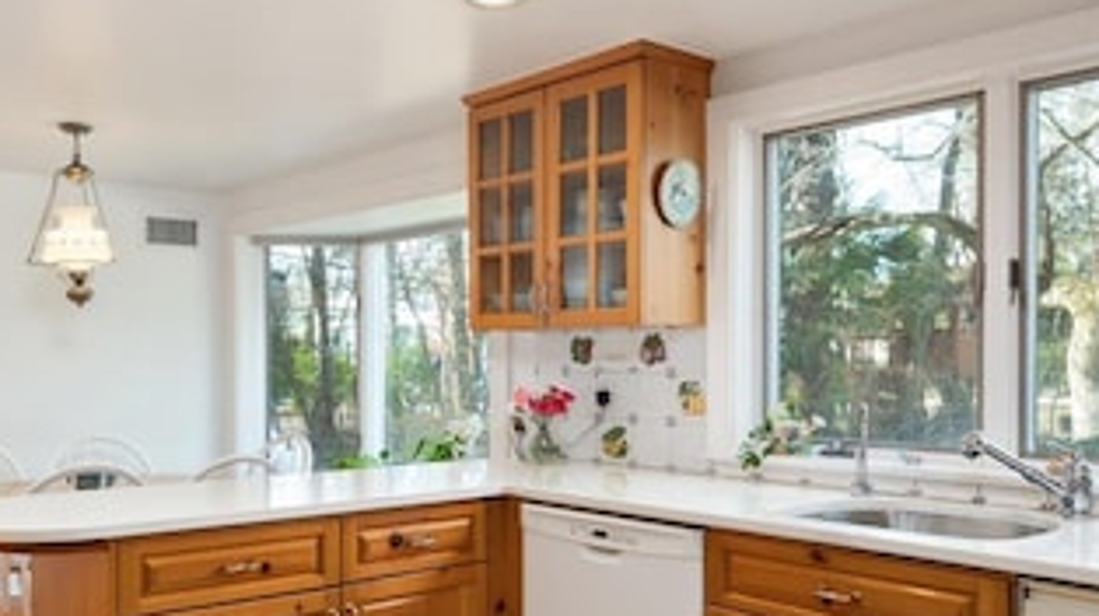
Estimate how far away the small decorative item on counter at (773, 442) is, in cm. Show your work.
Endpoints: (737, 459), (818, 425)
Physical size ≈ 25.5 cm
Size in the image = √((818 - 737)² + (459 - 425)²) = 88 px
Focal length ≈ 1050 px
Distance from the camera = focal length × physical size / size in the image = 1050 × 25.5 / 88 = 304.3 cm
